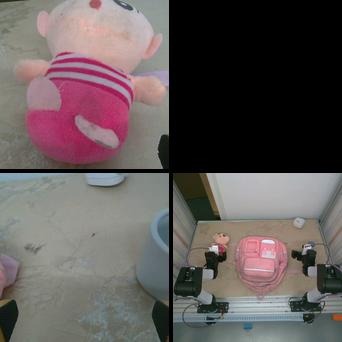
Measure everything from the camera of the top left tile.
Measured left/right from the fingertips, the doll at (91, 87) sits 13 millimeters to the right.
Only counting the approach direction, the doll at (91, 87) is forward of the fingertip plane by 42 millimeters.
